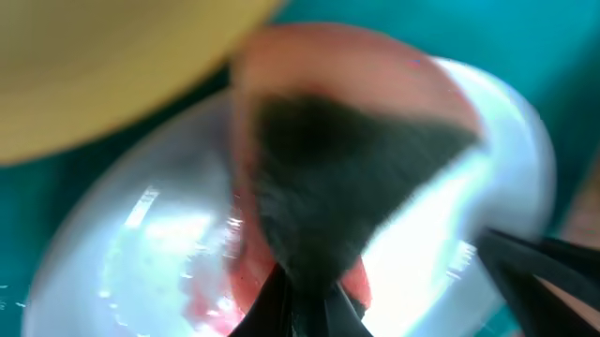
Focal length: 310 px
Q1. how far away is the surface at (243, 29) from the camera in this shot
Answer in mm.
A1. about 80 millimetres

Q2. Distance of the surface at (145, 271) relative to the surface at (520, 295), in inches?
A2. about 6.0 inches

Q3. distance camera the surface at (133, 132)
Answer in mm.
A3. about 84 millimetres

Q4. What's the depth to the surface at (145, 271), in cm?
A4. about 10.8 centimetres

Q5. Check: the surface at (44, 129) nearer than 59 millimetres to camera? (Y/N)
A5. N

